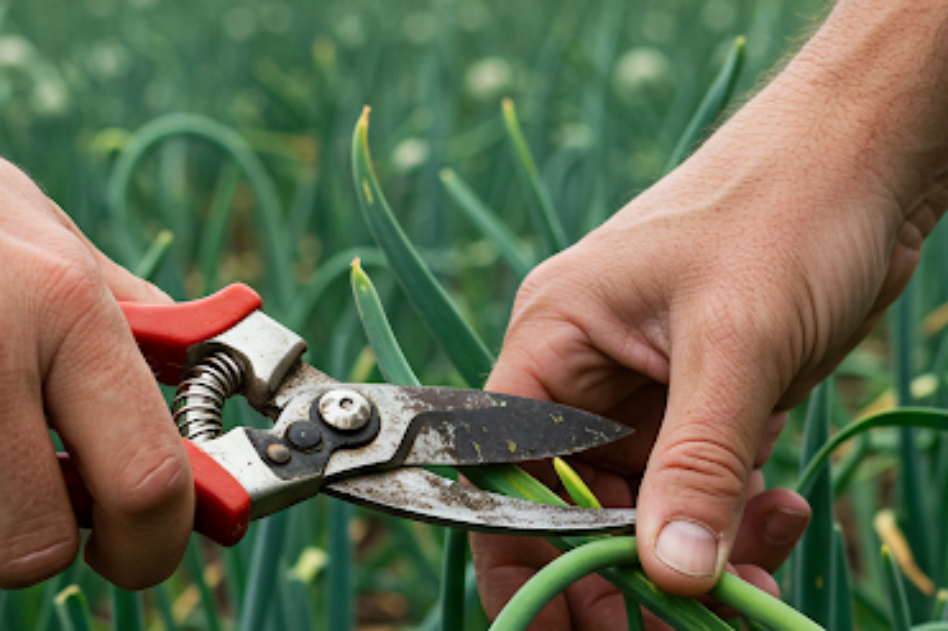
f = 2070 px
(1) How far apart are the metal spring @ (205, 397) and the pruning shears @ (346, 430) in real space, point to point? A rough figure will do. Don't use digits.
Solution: Thirty-five millimetres.
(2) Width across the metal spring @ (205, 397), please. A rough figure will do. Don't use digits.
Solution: Eleven millimetres.
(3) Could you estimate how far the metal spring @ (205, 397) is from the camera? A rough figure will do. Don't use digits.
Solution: Four hundred eighty-two millimetres.
